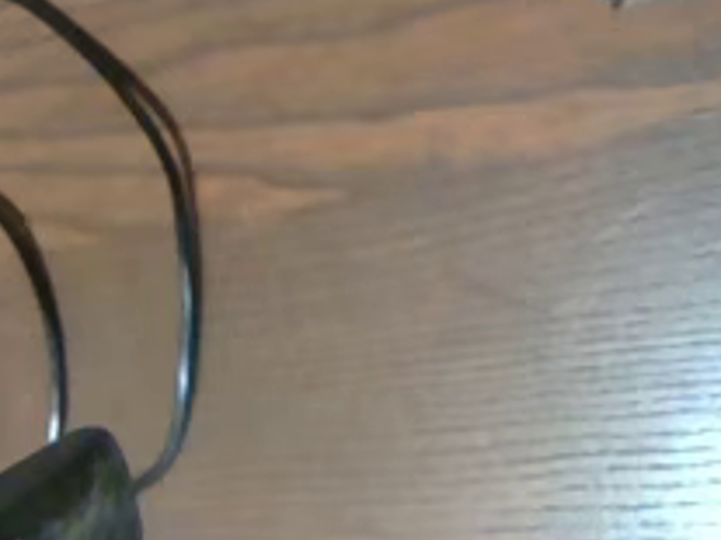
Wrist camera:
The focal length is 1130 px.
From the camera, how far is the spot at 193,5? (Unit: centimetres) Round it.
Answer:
37 cm
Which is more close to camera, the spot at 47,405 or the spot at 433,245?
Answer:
the spot at 433,245
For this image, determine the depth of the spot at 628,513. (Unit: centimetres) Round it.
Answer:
33 cm
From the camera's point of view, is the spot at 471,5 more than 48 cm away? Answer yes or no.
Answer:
no
